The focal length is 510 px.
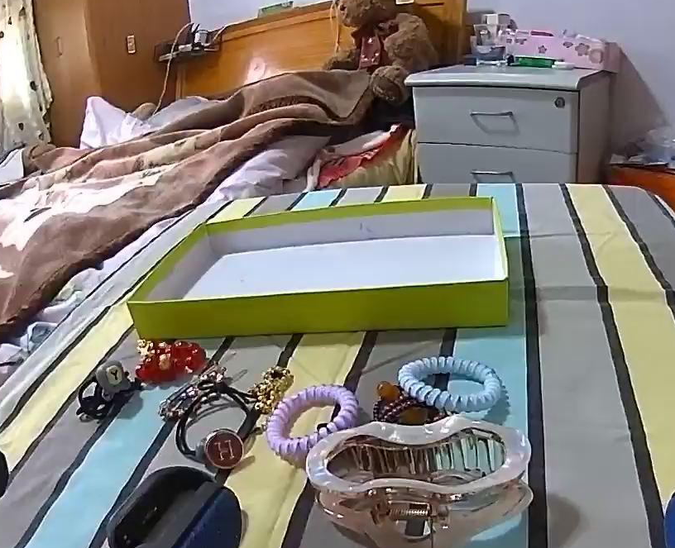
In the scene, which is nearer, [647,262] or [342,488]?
[342,488]

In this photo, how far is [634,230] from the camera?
16.43 inches

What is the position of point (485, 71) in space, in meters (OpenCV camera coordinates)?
(0.320, -0.484, 1.094)

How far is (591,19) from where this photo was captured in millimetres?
1216

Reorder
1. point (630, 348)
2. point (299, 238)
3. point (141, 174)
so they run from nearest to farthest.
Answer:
point (630, 348)
point (299, 238)
point (141, 174)

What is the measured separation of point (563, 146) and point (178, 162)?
93.2cm

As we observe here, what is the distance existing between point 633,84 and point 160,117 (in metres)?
1.683

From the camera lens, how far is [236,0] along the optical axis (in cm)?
203.3

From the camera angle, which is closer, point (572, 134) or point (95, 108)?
point (572, 134)

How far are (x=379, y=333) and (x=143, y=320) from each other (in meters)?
0.182

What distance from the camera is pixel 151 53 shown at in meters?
2.160

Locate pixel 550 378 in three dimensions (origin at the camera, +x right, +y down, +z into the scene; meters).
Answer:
(0.117, 0.057, 0.260)

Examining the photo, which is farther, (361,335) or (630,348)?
(361,335)

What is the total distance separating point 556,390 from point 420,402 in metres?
0.076

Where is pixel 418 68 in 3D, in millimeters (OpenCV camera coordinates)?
(191, -558, 1283)

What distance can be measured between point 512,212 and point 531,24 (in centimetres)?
117.4

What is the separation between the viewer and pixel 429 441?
0.197 meters

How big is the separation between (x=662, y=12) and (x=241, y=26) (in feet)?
5.151

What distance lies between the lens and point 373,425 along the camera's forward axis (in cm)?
21.0

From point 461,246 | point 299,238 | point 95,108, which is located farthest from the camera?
point 95,108

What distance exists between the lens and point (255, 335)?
14.08 inches

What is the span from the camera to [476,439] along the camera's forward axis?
192mm

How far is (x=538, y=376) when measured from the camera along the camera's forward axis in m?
0.265
